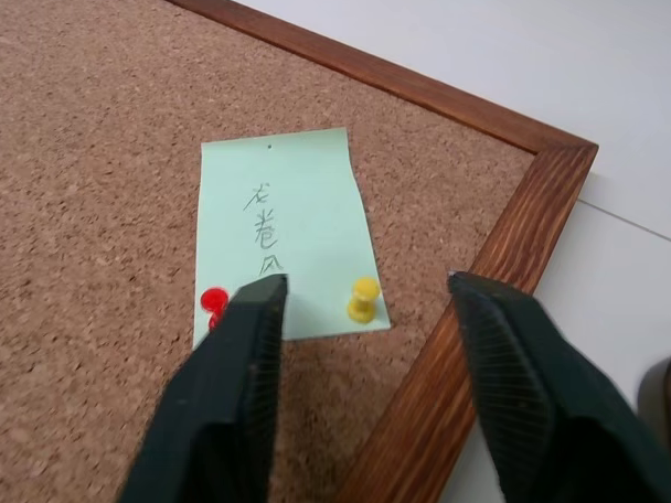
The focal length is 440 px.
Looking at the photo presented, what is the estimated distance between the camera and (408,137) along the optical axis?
165 mm

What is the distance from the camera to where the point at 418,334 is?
0.380 ft

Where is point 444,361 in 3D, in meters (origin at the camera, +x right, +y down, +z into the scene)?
(0.027, 0.028, 0.109)

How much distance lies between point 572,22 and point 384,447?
10.67 inches

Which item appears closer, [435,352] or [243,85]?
[435,352]

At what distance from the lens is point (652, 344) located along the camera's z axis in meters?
0.131

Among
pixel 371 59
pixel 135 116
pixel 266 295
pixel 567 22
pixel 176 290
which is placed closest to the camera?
pixel 266 295

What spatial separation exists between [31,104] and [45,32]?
5.5 centimetres

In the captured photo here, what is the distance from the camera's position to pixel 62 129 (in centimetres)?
15.3

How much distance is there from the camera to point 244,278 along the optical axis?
122 millimetres

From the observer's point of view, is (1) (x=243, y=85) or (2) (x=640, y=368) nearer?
(2) (x=640, y=368)

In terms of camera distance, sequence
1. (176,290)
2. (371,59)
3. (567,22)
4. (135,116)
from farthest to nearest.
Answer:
(567,22) → (371,59) → (135,116) → (176,290)

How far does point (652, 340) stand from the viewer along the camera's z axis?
0.434 ft

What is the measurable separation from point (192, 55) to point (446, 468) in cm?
18.4

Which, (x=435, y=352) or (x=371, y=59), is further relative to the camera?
(x=371, y=59)

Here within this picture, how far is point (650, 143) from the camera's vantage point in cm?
19.1

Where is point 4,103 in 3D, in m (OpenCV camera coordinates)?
(-0.126, -0.057, 0.160)

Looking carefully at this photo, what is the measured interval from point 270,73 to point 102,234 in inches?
3.93

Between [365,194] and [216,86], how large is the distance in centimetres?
8.2

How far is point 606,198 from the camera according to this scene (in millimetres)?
169

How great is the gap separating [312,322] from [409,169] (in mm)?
70

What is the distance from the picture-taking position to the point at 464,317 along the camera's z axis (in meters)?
0.104

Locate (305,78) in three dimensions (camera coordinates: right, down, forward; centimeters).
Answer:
(-1.3, -7.3, 18.3)
